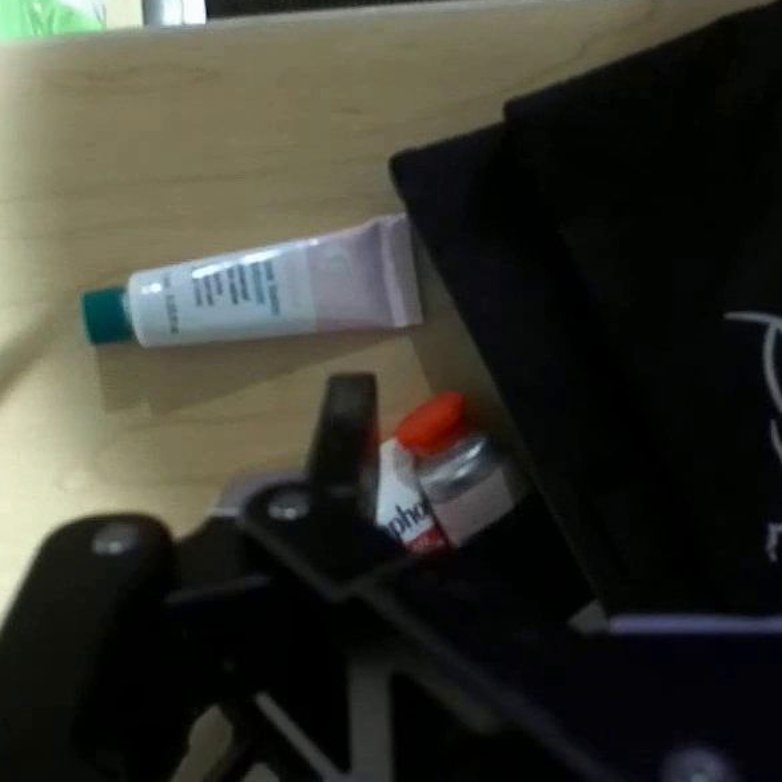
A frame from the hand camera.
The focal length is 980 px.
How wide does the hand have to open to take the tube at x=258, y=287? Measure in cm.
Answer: About 1.9cm.
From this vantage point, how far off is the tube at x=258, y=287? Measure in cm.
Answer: 20.3cm or so.
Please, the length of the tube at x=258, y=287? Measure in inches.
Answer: It measures roughly 2.4in.
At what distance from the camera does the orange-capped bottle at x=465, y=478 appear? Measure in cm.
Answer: 20.3cm.
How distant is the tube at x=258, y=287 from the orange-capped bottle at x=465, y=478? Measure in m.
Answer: 0.058m or so.
